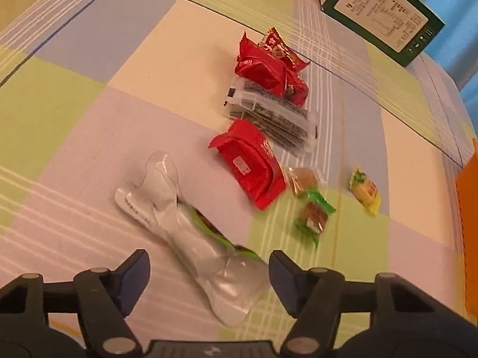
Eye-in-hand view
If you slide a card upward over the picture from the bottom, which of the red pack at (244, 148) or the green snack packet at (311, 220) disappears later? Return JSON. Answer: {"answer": "the red pack"}
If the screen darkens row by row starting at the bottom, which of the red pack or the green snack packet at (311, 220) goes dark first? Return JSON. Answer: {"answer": "the green snack packet"}
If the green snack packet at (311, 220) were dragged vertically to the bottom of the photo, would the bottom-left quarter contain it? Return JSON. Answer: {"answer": "no"}
